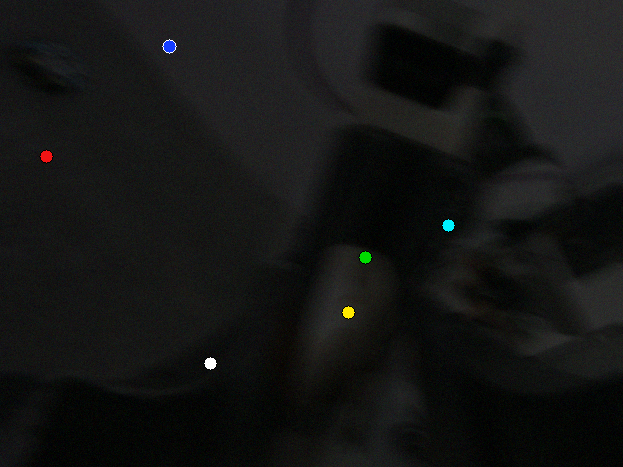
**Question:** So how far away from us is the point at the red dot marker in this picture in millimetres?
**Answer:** 425

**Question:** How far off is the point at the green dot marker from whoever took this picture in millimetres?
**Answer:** 122

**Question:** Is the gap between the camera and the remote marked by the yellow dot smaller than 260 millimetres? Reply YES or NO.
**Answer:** YES

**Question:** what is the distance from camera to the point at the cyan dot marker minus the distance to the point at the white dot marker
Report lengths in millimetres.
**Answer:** 99

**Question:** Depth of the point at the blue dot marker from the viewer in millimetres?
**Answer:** 692

